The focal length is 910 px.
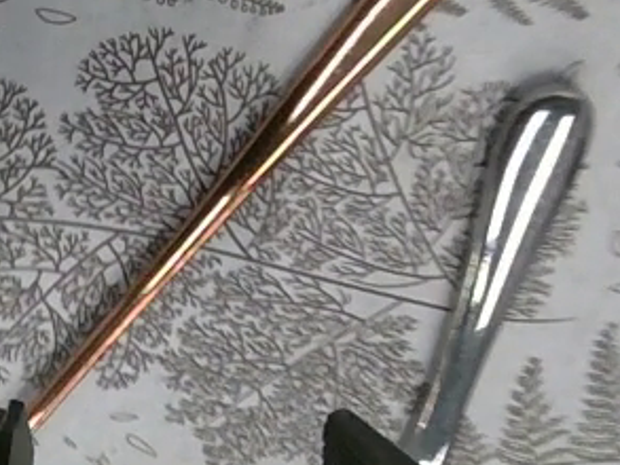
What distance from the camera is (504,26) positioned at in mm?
168

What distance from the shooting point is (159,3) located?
15.3cm

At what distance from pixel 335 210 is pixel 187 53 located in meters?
0.04

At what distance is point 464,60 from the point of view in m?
0.17

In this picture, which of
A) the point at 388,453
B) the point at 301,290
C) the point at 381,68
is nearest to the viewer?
the point at 388,453

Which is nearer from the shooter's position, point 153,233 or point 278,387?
point 153,233

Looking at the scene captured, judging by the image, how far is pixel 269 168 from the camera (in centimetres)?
17.1

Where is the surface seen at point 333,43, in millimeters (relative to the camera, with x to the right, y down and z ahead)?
(3, -33, 163)

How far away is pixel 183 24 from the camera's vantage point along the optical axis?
156 millimetres

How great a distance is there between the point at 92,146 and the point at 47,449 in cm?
7.6

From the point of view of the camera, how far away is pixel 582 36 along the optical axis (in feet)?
0.56

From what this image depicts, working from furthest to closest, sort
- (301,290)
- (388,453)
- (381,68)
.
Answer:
(301,290) → (381,68) → (388,453)

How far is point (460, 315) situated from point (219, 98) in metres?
0.07

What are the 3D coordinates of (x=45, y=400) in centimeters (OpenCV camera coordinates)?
(-5.7, 3.6, 19.0)

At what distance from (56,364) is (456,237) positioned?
3.42 inches

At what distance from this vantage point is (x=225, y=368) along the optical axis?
19.5cm

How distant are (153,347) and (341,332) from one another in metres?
0.04

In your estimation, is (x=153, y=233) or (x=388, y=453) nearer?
(x=388, y=453)

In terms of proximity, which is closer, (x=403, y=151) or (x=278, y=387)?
(x=403, y=151)

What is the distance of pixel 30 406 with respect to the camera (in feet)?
0.62

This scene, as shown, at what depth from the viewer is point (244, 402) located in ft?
0.66

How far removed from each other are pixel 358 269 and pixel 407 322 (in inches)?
0.73

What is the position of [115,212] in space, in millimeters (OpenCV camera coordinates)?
(-37, -4, 172)
